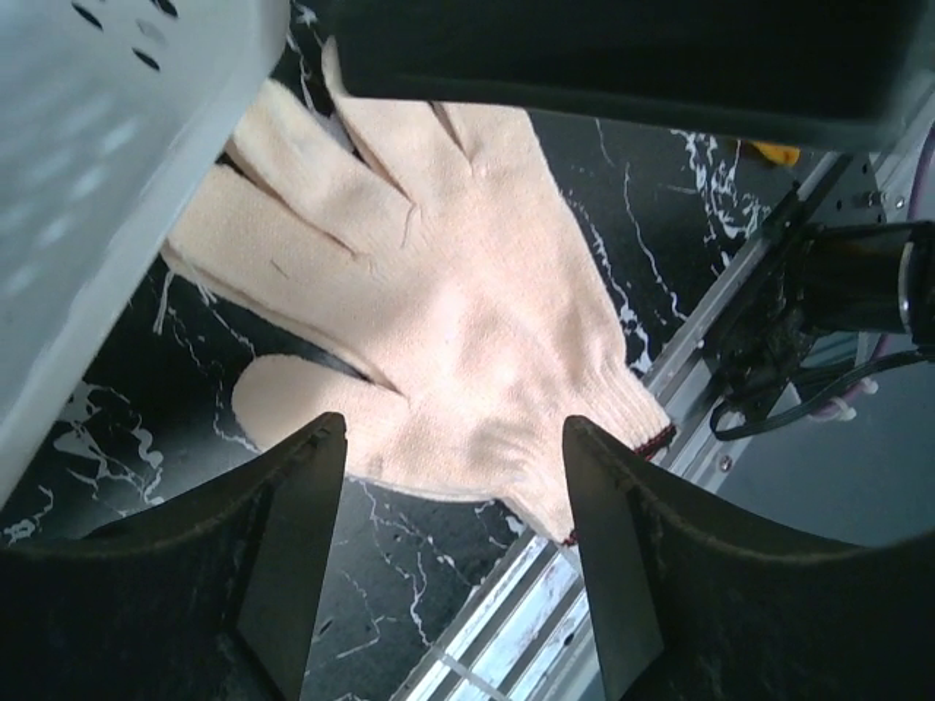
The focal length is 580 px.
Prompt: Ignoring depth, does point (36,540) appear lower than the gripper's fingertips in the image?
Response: yes

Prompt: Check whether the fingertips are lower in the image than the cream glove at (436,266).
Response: yes

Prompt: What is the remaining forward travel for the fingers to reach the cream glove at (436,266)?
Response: roughly 0.073 m

